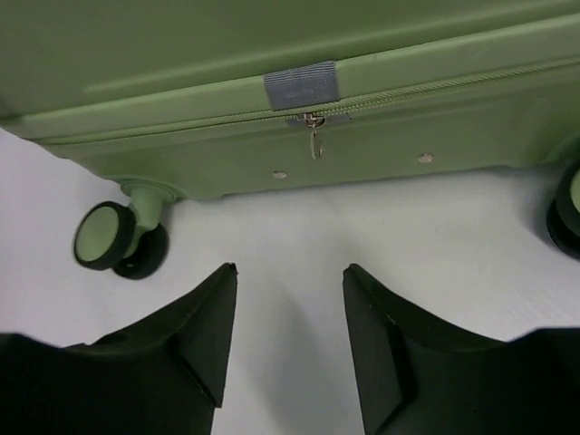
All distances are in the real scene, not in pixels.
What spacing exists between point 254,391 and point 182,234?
0.14m

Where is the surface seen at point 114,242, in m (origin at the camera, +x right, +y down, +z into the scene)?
(-0.136, 0.015, 0.264)

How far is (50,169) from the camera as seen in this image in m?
0.40

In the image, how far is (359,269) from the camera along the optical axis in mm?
141

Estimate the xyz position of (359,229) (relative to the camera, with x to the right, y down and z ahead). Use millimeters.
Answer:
(46, 6, 263)

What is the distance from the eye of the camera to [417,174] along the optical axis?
0.25 m

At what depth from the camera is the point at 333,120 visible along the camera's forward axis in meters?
0.18

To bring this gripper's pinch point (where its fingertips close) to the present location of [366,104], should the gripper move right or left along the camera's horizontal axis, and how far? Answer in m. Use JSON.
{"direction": "right", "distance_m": 0.035}

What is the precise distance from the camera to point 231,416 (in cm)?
23.7

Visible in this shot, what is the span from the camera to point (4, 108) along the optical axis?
182 millimetres

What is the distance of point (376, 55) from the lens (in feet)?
0.46

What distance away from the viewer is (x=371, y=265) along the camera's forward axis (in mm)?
250

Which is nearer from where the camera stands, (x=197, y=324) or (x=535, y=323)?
(x=197, y=324)

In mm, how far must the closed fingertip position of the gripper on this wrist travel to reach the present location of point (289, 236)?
129

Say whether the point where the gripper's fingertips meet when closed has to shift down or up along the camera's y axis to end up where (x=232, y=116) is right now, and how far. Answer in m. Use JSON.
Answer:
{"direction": "up", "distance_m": 0.073}

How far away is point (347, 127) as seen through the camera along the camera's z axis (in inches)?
7.59

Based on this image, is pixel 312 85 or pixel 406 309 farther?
pixel 312 85

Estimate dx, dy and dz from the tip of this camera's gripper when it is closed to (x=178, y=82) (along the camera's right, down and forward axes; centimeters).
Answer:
(-5.1, -8.5, 1.3)

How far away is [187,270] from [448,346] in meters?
0.26

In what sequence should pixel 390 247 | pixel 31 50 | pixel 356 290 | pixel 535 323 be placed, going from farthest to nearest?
pixel 390 247, pixel 535 323, pixel 31 50, pixel 356 290

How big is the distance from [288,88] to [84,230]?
214 mm

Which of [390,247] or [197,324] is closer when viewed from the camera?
[197,324]

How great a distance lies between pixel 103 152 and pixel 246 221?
0.384 ft

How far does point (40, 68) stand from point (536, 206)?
11.43 inches

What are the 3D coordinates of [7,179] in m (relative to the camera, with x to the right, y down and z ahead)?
(-0.338, -0.049, 0.412)

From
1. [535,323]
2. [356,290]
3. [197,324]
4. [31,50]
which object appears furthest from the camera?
[535,323]

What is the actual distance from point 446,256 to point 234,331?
0.519 feet
